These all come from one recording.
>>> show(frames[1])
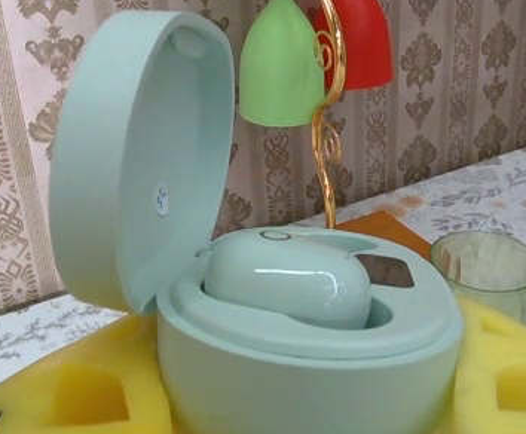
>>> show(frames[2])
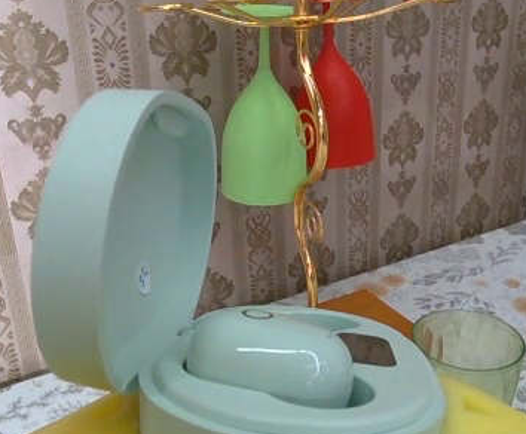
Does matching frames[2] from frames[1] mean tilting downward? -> no
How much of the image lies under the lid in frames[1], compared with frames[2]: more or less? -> more
